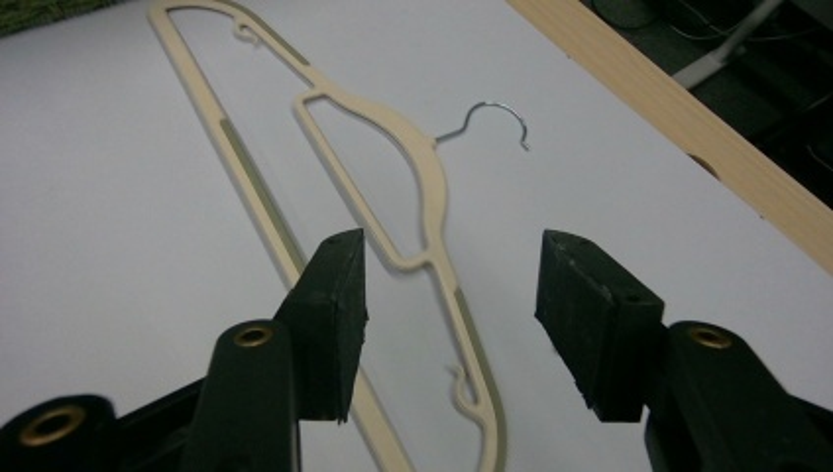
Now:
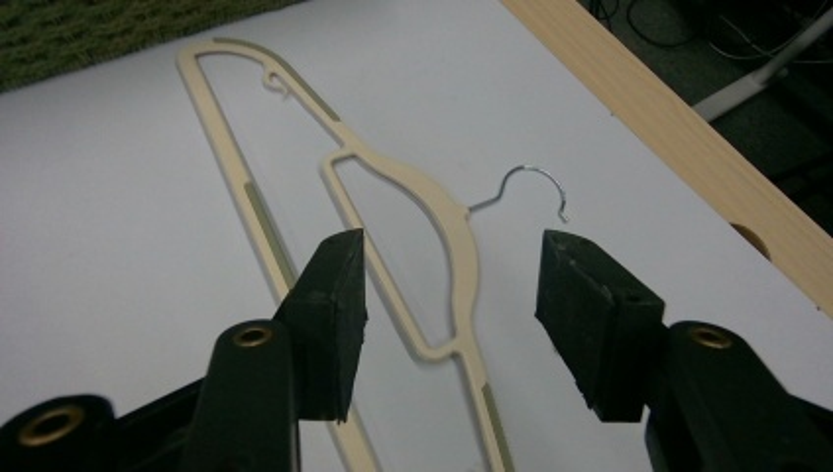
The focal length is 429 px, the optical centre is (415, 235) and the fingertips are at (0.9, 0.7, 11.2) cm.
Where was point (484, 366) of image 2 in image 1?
[454, 272]
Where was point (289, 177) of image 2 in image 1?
[263, 116]
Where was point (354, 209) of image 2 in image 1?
[327, 142]
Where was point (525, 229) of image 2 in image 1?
[489, 155]
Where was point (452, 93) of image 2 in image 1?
[416, 39]
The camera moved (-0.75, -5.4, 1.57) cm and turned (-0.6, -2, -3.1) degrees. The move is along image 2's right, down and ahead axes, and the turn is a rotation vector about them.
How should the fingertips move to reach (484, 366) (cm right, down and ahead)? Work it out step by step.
In image 1: (454, 272)
Lens distortion: small
Without the rotation = (454, 272) rotated by (0.6, 2, 3.1) degrees = (467, 270)
Disparity in y = 270 - 366 = -96 px
Pixels from centre = 270 - 235 = 35 px
Depth = (focal length · move down - pixels from centre · move ahead) / disparity = (429 · (-5.4) - 35 · 1.57) / (-96) = (-2316.6 - 54.95) / (-96) = -2371.55 / (-96) = 24.7 cm
Right of the camera = (x - centre x) · depth / focal length = (484 - 415) · 24.7 / 429 = 4.0 cm
Down from the camera = (y - centre y) · depth / focal length = (366 - 235) · 24.7 / 429 = 7.5 cm
Offset = (right, down, depth) - fingertips = (4.0, 7.5, 24.7) - (0.9, 0.7, 11.2) = (3.1, 6.8, 13.5) cm
Between the fingers? no
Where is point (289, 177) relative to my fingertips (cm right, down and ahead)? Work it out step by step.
In image 1: (263, 116)
Lens distortion: small
Without the rotation = (263, 116) rotated by (0.6, 2, 3.1) degrees = (286, 105)
Disparity in y = 105 - 177 = -72 px
Pixels from centre = 105 - 235 = -130 px
Depth = (focal length · move down - pixels from centre · move ahead) / disparity = (429 · (-5.4) - (-130) · 1.57) / (-72) = (-2316.6 - (-204.1)) / (-72) = -2112.5 / (-72) = 29.3 cm
Right of the camera = (x - centre x) · depth / focal length = (289 - 415) · 29.3 / 429 = -8.6 cm
Down from the camera = (y - centre y) · depth / focal length = (177 - 235) · 29.3 / 429 = -4.0 cm
Offset = (right, down, depth) - fingertips = (-8.6, -4.0, 29.3) - (0.9, 0.7, 11.2) = (-9.5, -4.7, 18.1) cm
Between the fingers? no
